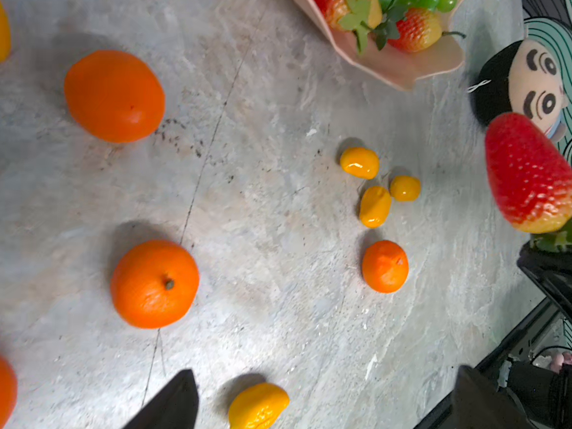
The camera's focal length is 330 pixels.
Does the bowl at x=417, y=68 lie closer than 10 cm to the tips of the claw?
Nope.
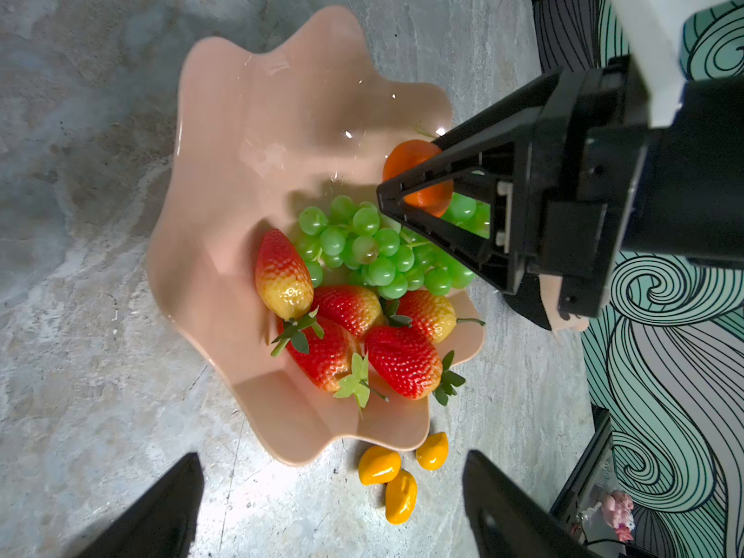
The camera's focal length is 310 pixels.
Does the red strawberry at x=282, y=282 lie closer than 20 cm to the tips of the claw?
Yep.
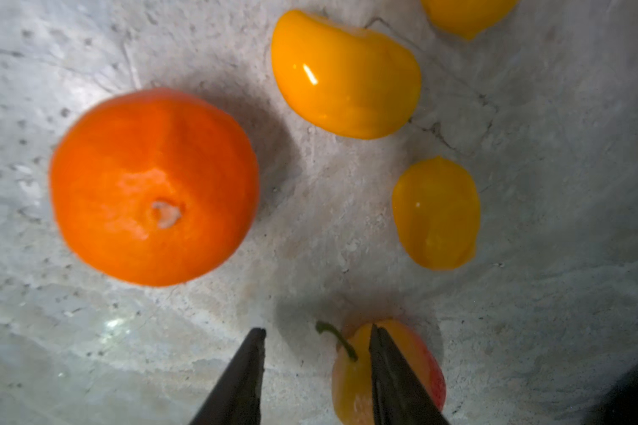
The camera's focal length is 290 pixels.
Does the tangerine at x=156, y=169 lie closer than 17 cm to the tips of the claw?
Yep.
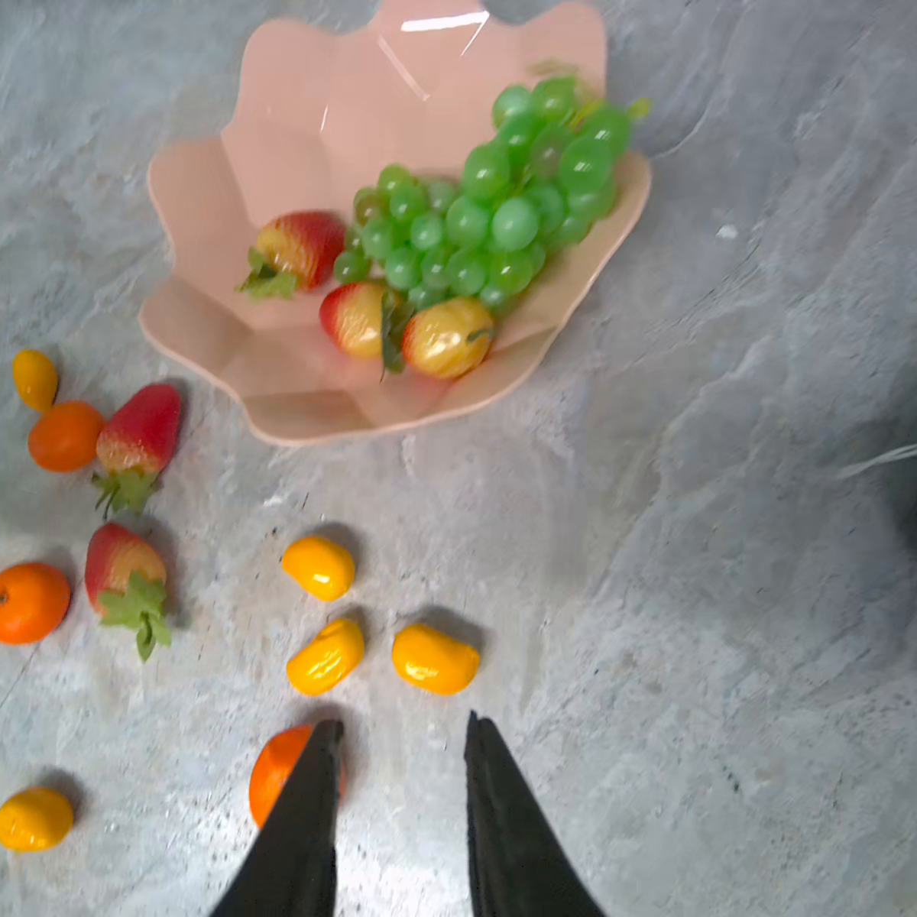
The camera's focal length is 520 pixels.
Does the red-and-yellow strawberry at x=351, y=313 lie closer than 30 cm to the tips of the claw?
Yep.
